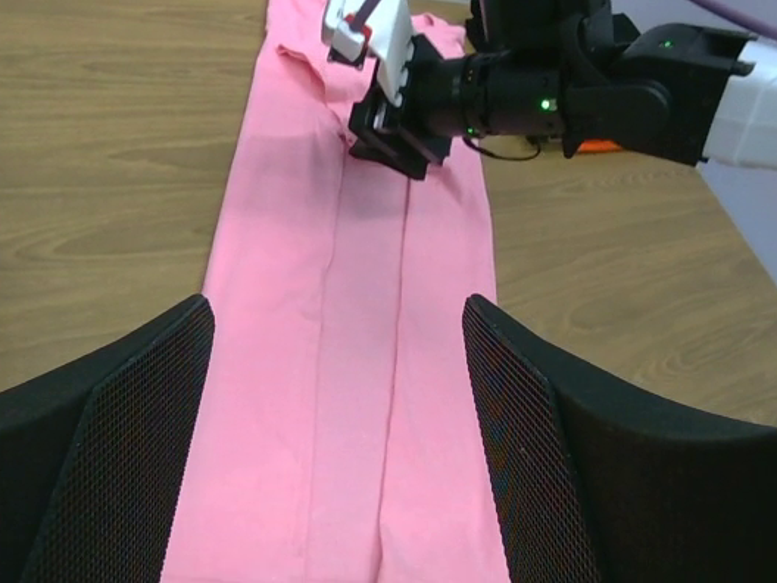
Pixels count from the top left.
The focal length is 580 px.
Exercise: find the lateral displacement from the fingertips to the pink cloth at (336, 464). Left by 0.9 centimetres.
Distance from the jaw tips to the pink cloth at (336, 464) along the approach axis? 4.4 centimetres.
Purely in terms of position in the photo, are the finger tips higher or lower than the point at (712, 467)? Higher.
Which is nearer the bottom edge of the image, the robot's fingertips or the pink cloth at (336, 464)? The pink cloth at (336, 464).
